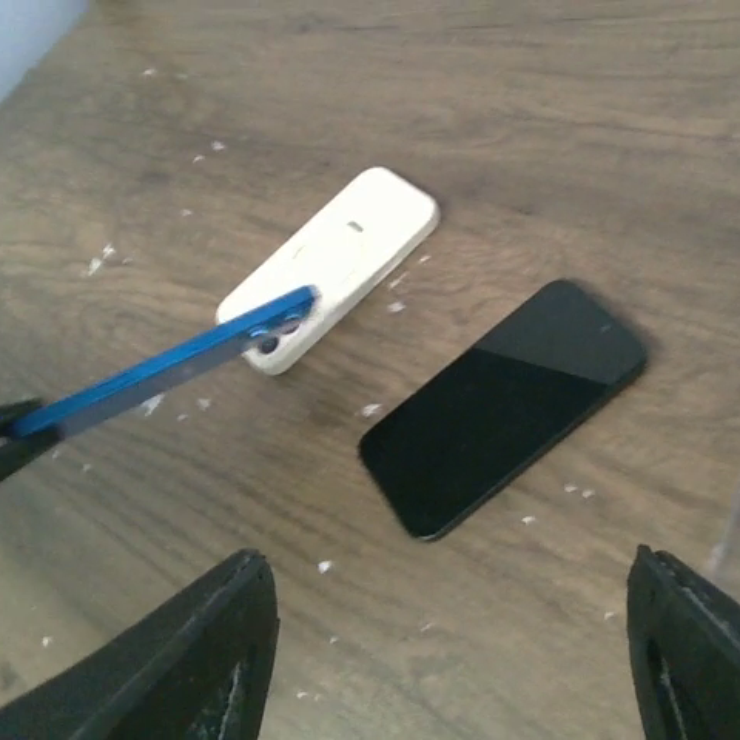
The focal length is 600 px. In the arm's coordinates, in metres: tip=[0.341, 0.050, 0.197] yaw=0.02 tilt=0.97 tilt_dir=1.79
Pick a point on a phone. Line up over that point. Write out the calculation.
Phone: pixel (452, 446)
Going straight down, the gripper lands at: (577, 658)
Gap right in the image ≈ -0.051 m
Gap up in the image ≈ 0.097 m
Image right, in the arm's axes = (cos(yaw), sin(yaw)) = (cos(0.02), sin(0.02)) = (1.000, 0.020)
Image up, in the arm's axes = (-sin(yaw), cos(yaw)) = (-0.020, 1.000)
Move = gap right × image right + gap up × image up = -0.051 × (1.000, 0.020) + 0.097 × (-0.020, 1.000) = (-0.053, 0.096) m
New position = tip + move = (0.341, 0.050) + (-0.053, 0.096) = (0.288, 0.146) m
Length of the move = √((-0.053)² + 0.096²) = 0.110 m
Lined up already (within 0.02 m)? 0.110 ≥ 0.02, so no
